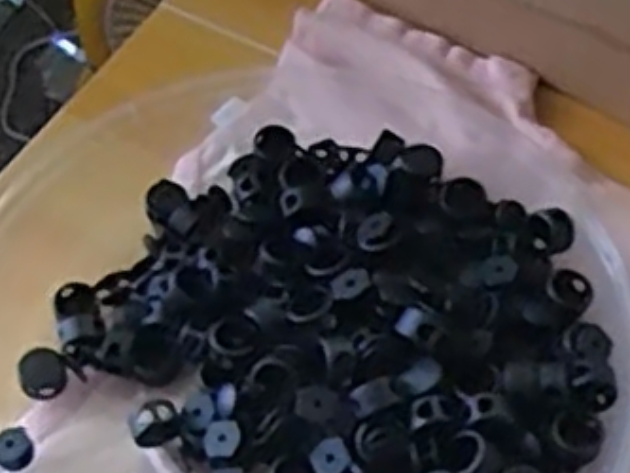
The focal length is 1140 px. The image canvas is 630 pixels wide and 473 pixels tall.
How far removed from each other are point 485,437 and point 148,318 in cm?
12.7

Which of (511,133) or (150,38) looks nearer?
(511,133)

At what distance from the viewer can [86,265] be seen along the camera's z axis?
424 millimetres

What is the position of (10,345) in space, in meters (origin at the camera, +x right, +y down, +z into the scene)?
(-0.108, 0.039, 0.401)

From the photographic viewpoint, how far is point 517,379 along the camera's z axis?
1.227 ft

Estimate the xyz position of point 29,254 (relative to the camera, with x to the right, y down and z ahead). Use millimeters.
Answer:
(-103, 7, 409)

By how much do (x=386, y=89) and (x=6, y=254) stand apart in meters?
0.163

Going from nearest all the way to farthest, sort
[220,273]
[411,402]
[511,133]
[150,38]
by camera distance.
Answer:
[411,402] < [220,273] < [511,133] < [150,38]

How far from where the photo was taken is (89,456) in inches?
15.51

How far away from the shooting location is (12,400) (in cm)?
39.8

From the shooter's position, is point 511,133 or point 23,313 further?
point 511,133

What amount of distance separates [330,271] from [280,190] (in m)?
0.044

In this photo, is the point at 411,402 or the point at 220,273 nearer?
the point at 411,402

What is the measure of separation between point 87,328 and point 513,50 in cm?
20.5

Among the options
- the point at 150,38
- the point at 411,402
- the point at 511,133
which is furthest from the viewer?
the point at 150,38

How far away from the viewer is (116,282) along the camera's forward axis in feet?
1.374

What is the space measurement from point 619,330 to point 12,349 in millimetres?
211

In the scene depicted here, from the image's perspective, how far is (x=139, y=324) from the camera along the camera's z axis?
1.325ft

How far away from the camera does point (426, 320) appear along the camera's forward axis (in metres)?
0.372

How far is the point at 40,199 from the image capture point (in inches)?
16.27

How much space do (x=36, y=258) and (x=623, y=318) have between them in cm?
20.7

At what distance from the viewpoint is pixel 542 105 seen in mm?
480

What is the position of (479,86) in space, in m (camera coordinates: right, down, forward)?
(0.068, -0.062, 0.475)
